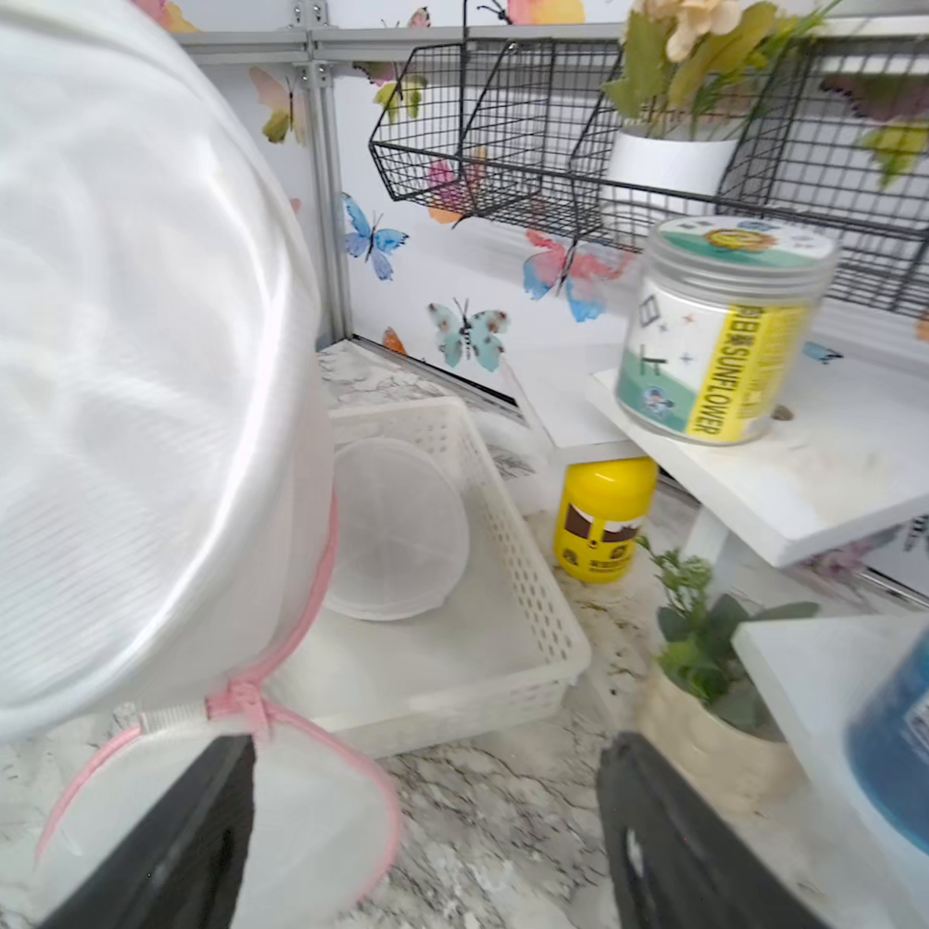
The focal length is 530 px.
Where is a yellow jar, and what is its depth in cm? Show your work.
Position in the image: (606, 520)
Opposite edges: (559, 510), (643, 525)
Size in pixels = sqrt((643 - 559)^2 + (525 - 510)^2) = 85 px
True size: about 6.8 cm
Distance = focal length * true size / size in pixels = 530 * 6.8 / 85 = 42.4 cm
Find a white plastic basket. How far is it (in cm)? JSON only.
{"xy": [537, 589], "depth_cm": 42.1}
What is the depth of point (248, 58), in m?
0.66
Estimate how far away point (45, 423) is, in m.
0.09
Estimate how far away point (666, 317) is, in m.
0.26
